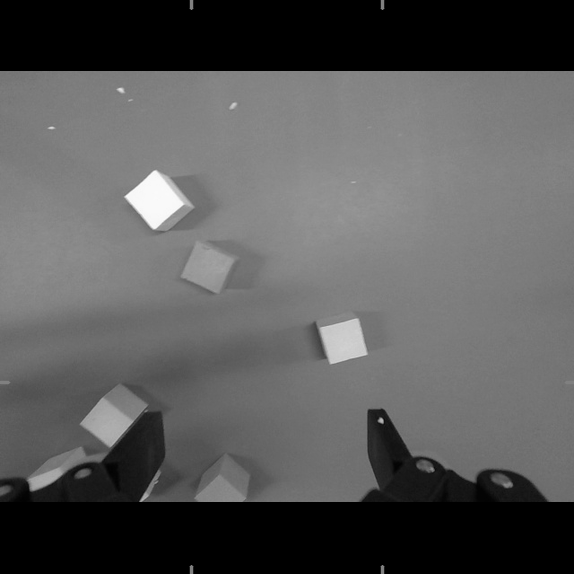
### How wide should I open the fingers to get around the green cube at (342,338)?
6.5cm wide.

